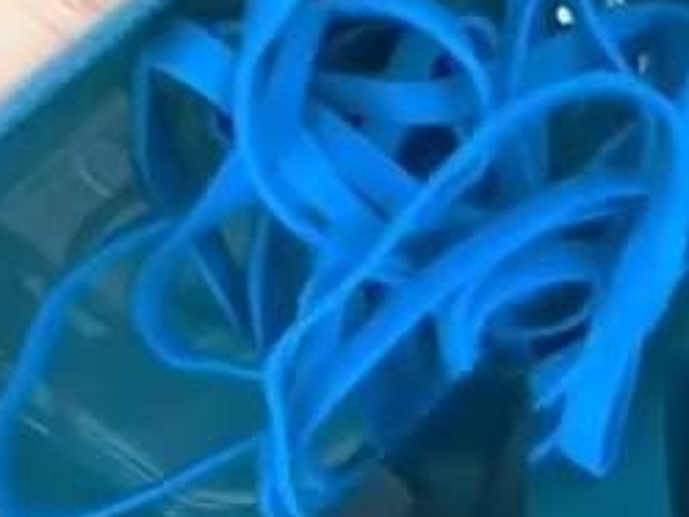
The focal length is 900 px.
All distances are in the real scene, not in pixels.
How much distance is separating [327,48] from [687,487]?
7.2cm

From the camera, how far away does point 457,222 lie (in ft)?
0.408

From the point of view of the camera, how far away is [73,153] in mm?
140

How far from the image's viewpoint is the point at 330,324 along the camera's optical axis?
12.8cm

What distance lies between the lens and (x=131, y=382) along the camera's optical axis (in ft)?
0.525

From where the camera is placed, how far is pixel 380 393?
13.8 cm

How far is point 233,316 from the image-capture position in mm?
149

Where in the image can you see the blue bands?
(438, 255)

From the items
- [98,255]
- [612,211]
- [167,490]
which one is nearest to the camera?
[612,211]

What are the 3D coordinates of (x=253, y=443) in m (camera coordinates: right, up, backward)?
(-0.015, -0.032, -0.162)

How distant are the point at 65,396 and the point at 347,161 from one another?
7.0 centimetres

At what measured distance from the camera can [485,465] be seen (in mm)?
72

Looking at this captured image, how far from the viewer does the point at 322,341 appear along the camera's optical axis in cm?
12.9

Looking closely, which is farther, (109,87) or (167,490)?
(167,490)

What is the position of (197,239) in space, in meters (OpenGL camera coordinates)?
(-0.021, 0.003, -0.142)

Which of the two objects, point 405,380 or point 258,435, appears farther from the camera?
point 258,435

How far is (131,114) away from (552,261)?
64mm
